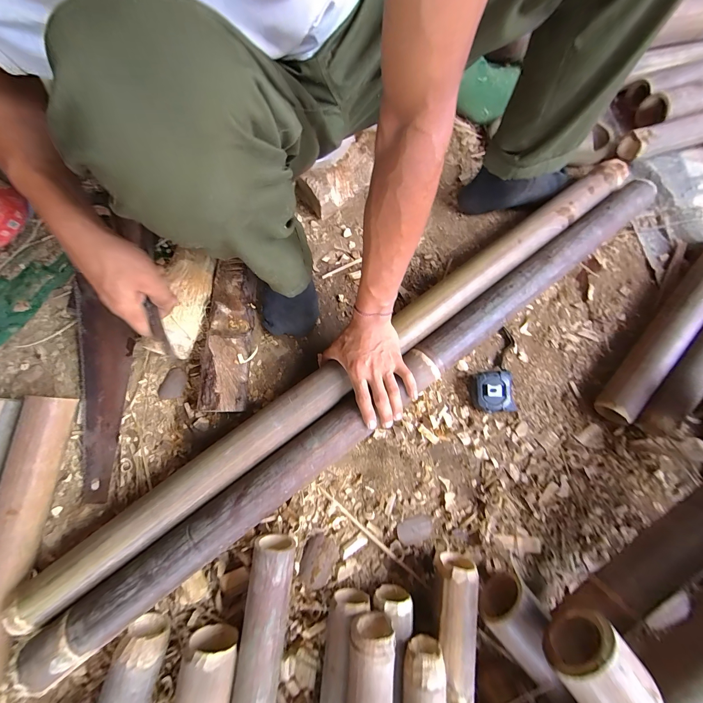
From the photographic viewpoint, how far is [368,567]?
1.506 ft

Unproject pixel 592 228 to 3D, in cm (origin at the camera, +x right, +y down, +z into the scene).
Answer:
(41.6, -21.4, 53.1)

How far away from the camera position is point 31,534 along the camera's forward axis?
437 millimetres

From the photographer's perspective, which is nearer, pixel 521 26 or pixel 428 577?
pixel 521 26

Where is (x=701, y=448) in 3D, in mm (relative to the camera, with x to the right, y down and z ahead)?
(546, 152, 478)

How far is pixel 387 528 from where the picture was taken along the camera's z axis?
18.50 inches

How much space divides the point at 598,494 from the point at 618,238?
1.557ft

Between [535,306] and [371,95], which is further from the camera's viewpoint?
[535,306]

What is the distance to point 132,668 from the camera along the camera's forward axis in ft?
1.223

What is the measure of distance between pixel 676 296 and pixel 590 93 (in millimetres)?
388

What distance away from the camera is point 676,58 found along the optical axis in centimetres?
60.6

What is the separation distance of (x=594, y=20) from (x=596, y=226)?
303 mm

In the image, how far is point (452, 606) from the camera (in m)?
0.387

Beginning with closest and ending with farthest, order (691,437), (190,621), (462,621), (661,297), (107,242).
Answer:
(107,242)
(462,621)
(190,621)
(691,437)
(661,297)

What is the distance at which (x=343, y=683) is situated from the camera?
0.371 metres

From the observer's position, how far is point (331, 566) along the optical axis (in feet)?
1.485

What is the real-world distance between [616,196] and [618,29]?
12.27 inches

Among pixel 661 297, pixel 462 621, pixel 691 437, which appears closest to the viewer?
pixel 462 621

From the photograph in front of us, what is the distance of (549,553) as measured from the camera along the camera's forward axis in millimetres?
464

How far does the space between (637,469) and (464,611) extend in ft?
1.164

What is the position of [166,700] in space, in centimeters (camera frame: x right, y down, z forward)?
(-25.4, 47.9, 42.1)

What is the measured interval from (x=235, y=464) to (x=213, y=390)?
0.373 feet

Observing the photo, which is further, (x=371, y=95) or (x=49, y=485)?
(x=49, y=485)
